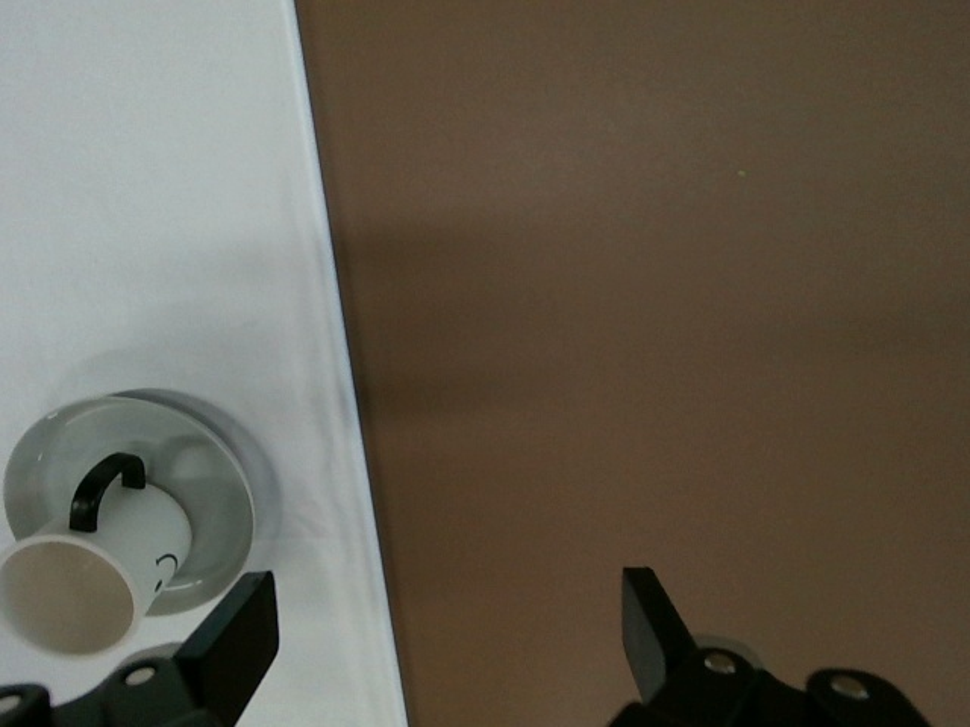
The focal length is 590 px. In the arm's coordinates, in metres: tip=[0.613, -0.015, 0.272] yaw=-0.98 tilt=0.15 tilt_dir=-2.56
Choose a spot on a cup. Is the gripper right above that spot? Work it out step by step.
Cup: at (82, 582)
Going straight down, the gripper lands at: (470, 350)
Gap right in the image: about -0.256 m
Gap up in the image: about -0.134 m
Image right, in the arm's axes = (cos(yaw), sin(yaw)) = (cos(-0.98), sin(-0.98)) = (0.557, -0.830)
Image up, in the arm's axes = (-sin(yaw), cos(yaw)) = (0.830, 0.557)
Move = gap right * image right + gap up * image up = -0.256 * (0.557, -0.830) + (-0.134) * (0.830, 0.557) = (-0.254, 0.138) m
New position = tip + move = (0.613, -0.015) + (-0.254, 0.138) = (0.359, 0.123) m
Length of the move = sqrt((-0.254)^2 + 0.138^2) = 0.289 m
Lined up (within 0.02 m)? 0.289 >= 0.02, so no
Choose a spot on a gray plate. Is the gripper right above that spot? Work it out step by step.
Gray plate: at (190, 462)
Going straight down, the gripper lands at: (470, 350)
Gap right in the image: about -0.214 m
Gap up in the image: about -0.083 m
Image right, in the arm's axes = (cos(yaw), sin(yaw)) = (cos(-0.98), sin(-0.98)) = (0.557, -0.830)
Image up, in the arm's axes = (-sin(yaw), cos(yaw)) = (0.830, 0.557)
Move = gap right * image right + gap up * image up = -0.214 * (0.557, -0.830) + (-0.083) * (0.830, 0.557) = (-0.188, 0.131) m
New position = tip + move = (0.613, -0.015) + (-0.188, 0.131) = (0.425, 0.116) m
Length of the move = sqrt((-0.188)^2 + 0.131^2) = 0.229 m
Lined up (within 0.02 m)? 0.229 >= 0.02, so no
